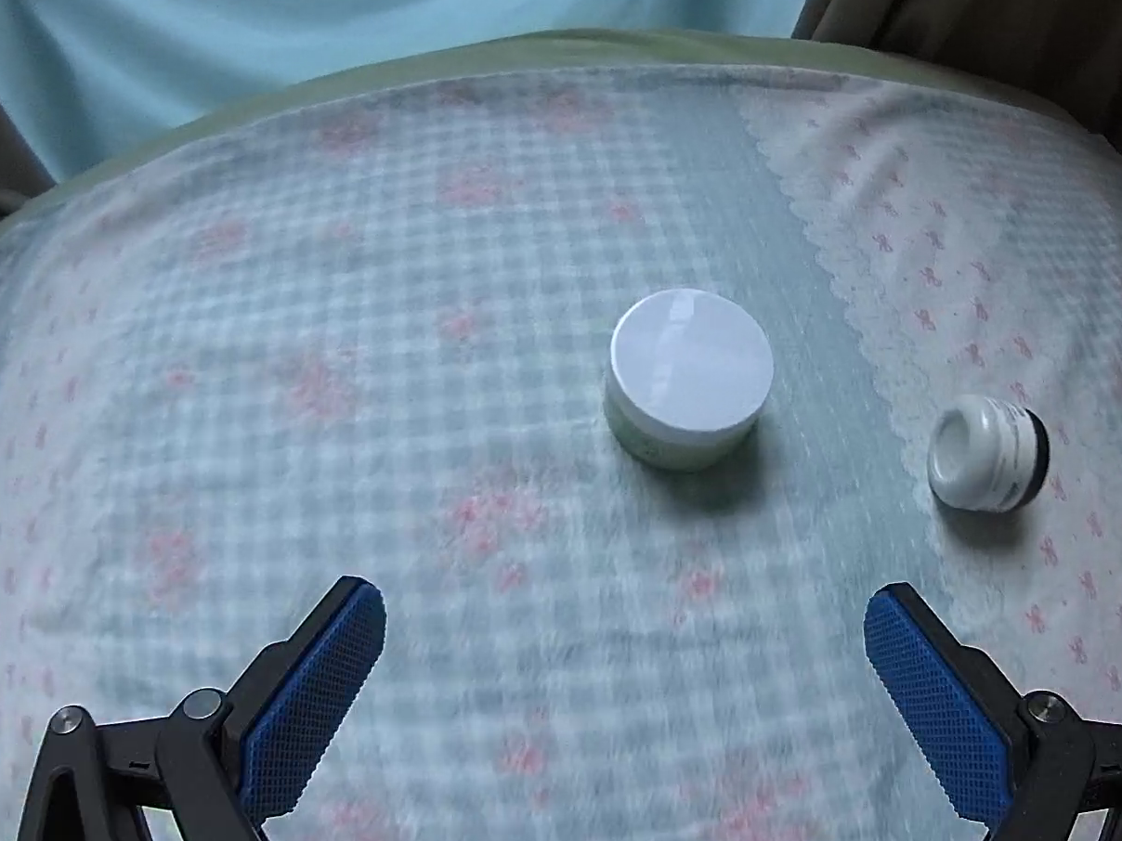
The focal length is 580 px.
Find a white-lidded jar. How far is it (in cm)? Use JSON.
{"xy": [688, 381], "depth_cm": 22.6}
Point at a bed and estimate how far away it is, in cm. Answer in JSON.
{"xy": [461, 428], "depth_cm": 25.0}
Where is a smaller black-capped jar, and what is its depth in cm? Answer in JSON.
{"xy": [987, 456], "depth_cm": 21.6}
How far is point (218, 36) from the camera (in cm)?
38.2
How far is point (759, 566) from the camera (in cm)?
23.2
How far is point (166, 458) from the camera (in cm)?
22.7
